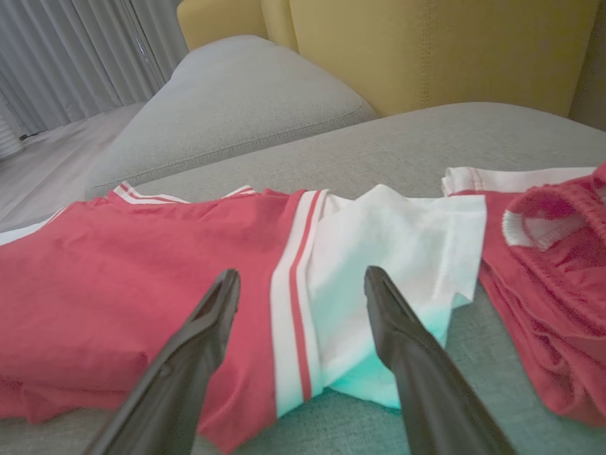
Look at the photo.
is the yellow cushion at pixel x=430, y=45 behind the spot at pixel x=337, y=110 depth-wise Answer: no
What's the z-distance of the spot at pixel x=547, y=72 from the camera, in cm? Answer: 51.0 cm
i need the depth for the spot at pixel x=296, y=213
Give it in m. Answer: 0.201 m
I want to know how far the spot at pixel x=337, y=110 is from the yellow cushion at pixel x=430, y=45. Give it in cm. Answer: 16.3 cm
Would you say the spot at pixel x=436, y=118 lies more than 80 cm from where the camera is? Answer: no
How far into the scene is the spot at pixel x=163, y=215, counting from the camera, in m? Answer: 0.223 m
